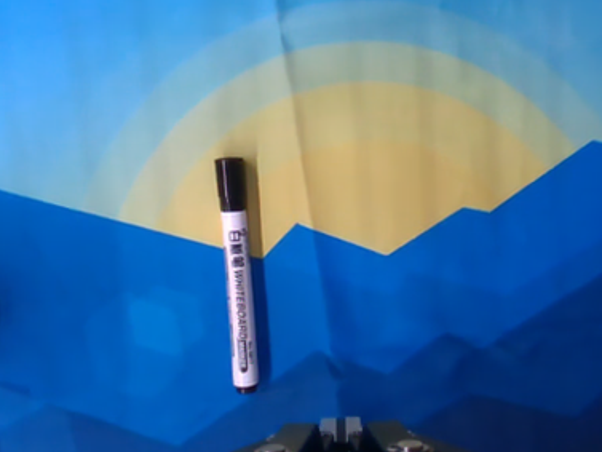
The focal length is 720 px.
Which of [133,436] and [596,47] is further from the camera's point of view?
[133,436]

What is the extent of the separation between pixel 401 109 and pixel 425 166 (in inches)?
1.48

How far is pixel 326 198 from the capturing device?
0.436m

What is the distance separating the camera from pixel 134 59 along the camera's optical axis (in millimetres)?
423

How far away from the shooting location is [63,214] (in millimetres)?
435

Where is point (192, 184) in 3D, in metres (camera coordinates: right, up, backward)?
(-0.064, 0.025, -0.434)

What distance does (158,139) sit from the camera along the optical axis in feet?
1.409

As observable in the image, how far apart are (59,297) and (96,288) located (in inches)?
0.87

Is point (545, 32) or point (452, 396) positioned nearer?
point (545, 32)

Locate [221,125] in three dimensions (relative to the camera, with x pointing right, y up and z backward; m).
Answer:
(-0.047, 0.059, -0.429)

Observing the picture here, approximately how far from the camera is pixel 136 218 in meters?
0.436

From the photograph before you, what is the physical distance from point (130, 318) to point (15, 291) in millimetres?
67

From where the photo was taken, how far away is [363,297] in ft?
1.462

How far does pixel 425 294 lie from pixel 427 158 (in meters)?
0.085

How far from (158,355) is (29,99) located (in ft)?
0.546

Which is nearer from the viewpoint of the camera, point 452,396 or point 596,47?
point 596,47

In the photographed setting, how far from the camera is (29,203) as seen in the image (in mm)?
433

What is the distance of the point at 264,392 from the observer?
1.486 ft

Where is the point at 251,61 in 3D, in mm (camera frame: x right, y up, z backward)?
(-28, 95, -424)

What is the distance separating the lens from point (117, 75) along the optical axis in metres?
0.424

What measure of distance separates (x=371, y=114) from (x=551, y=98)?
111 millimetres
